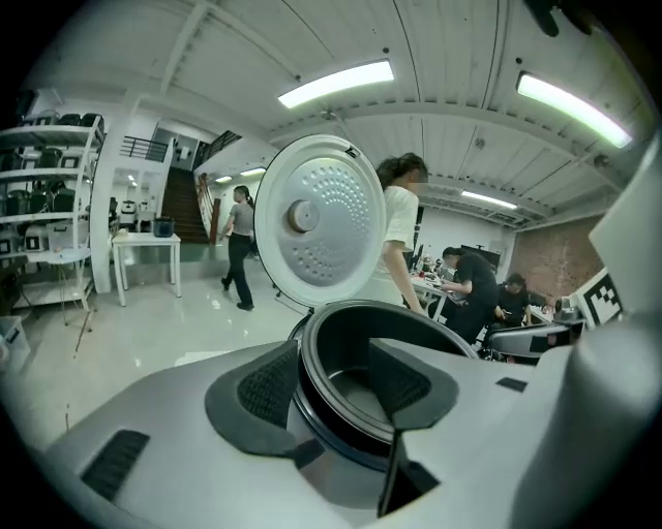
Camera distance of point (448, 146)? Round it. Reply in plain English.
Point (448, 146) is at a depth of 175 cm.

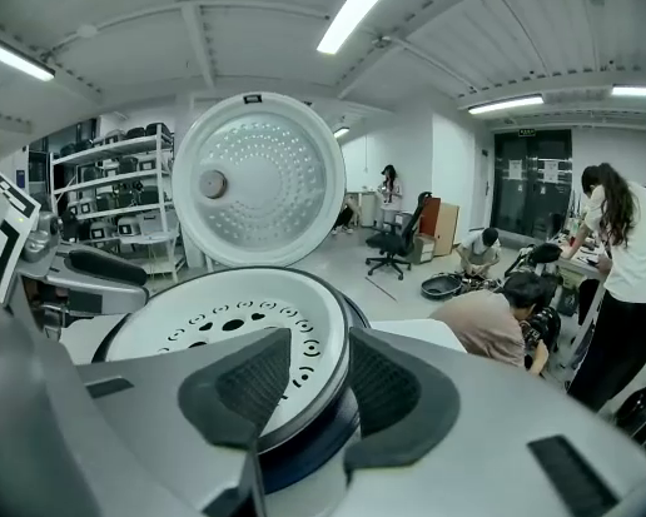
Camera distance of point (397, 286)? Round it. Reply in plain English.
Point (397, 286) is at a depth of 213 cm.

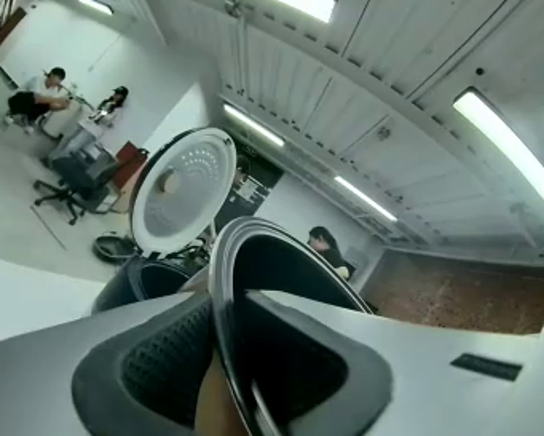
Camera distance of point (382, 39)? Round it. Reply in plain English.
Point (382, 39) is at a depth of 158 cm.

